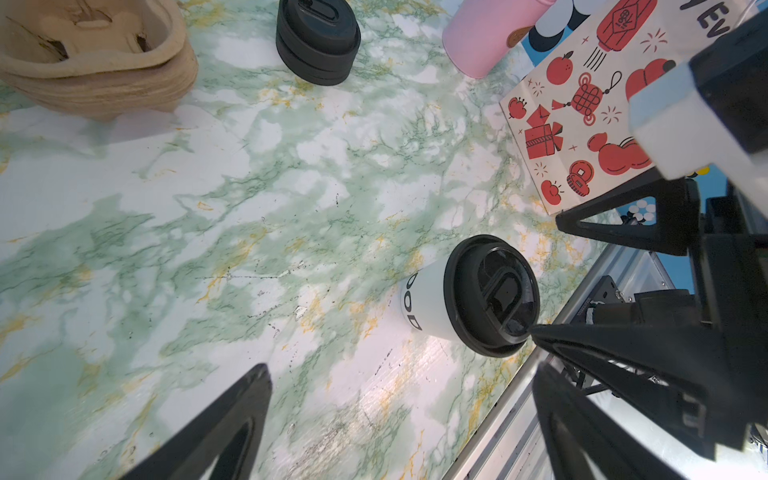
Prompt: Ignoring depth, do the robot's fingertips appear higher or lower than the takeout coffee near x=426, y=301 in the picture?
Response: lower

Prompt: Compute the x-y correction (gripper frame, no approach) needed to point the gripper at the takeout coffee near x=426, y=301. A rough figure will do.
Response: 1 inch to the right, 3 inches down

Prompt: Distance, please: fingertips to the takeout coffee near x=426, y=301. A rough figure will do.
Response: ~6 inches

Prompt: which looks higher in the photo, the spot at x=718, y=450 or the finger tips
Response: the finger tips

